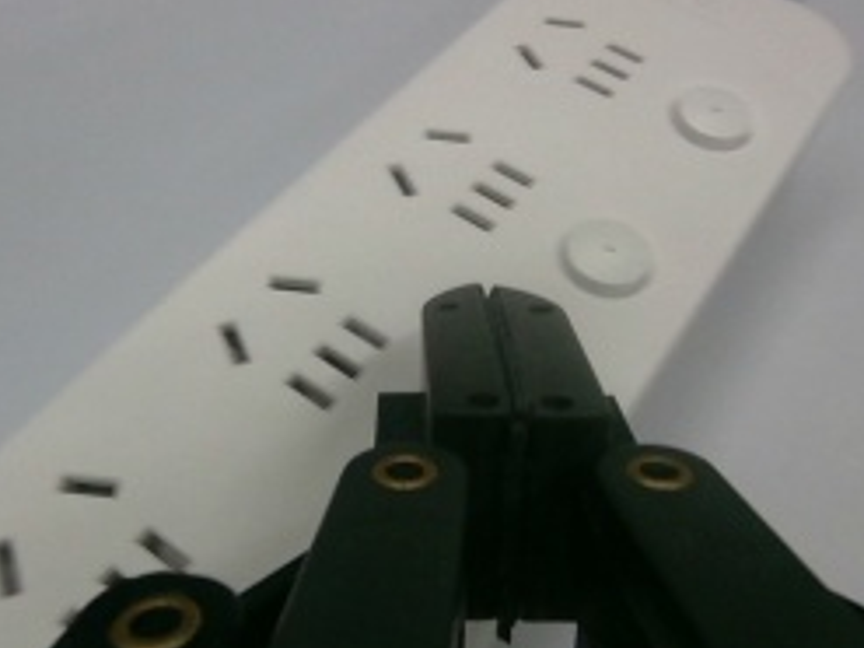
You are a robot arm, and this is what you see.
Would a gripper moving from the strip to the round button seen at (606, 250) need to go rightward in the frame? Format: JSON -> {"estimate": "yes"}
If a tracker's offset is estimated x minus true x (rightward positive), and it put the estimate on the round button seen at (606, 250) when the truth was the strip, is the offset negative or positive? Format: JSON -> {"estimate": "positive"}
